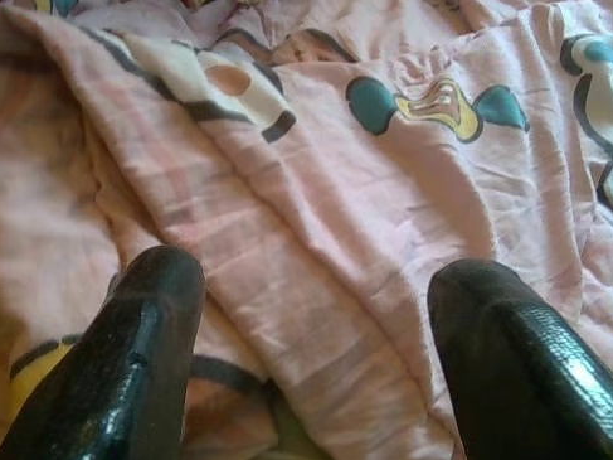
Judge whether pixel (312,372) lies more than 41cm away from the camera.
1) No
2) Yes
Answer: 1)
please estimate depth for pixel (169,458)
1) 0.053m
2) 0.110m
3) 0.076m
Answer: 3)
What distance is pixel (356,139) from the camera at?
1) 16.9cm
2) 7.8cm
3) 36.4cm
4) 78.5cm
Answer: 3)
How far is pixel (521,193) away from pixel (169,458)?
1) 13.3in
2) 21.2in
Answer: 1)
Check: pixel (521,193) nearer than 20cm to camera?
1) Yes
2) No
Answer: 2)
